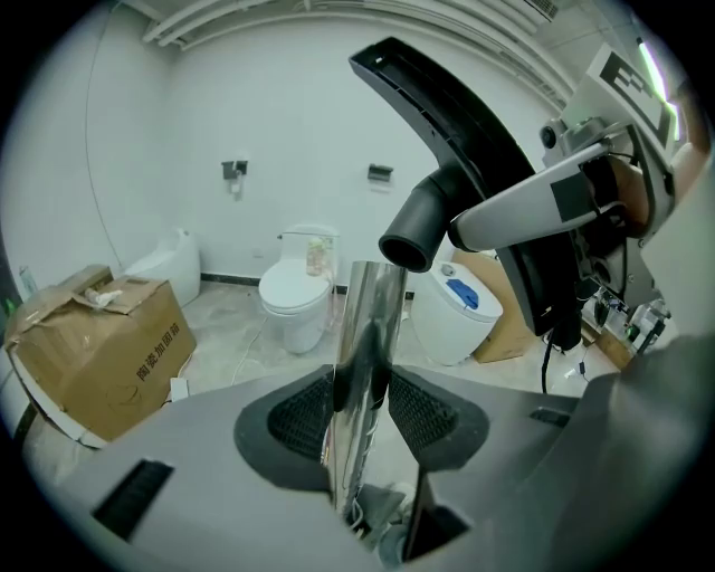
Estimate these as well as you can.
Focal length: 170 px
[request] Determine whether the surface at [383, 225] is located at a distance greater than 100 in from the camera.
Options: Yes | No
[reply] No
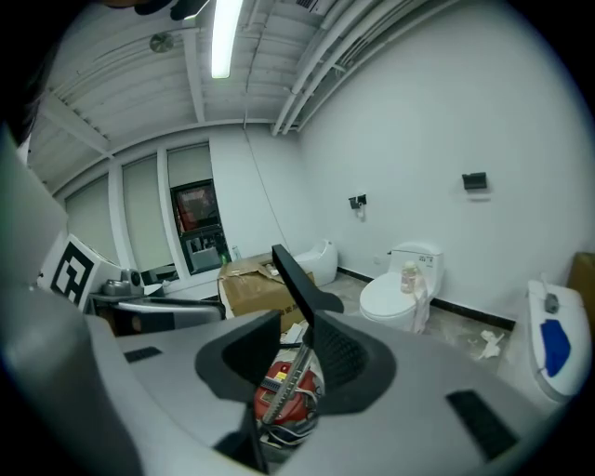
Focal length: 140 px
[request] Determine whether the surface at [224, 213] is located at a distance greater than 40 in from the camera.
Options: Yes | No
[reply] Yes
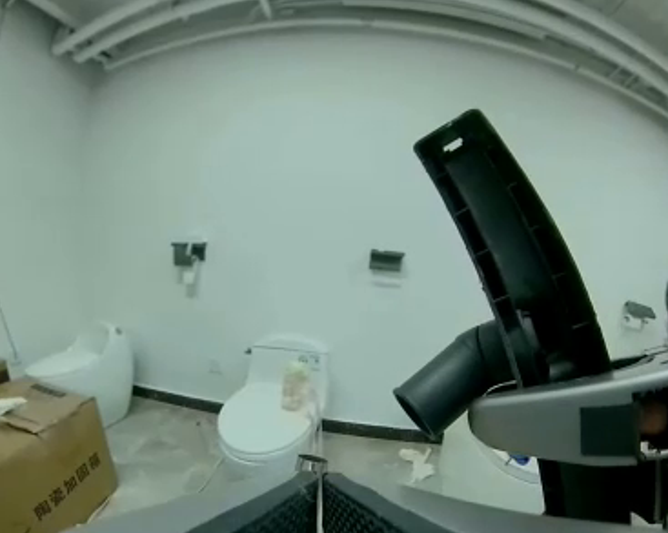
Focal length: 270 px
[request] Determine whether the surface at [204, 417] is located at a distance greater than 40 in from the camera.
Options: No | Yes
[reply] Yes
